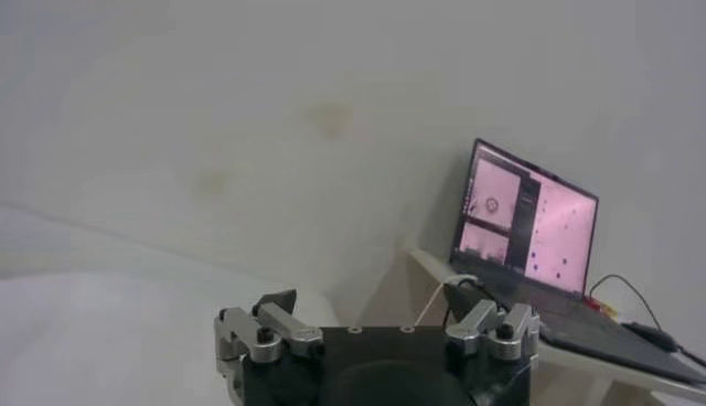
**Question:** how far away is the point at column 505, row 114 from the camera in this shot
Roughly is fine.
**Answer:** 30 inches.

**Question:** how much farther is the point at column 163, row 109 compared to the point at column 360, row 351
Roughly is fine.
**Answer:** 17 inches.

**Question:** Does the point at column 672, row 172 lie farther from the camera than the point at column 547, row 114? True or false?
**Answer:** True.

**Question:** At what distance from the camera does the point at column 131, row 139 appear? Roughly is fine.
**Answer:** 23 inches.

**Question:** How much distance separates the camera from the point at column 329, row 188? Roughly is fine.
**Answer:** 27 inches.

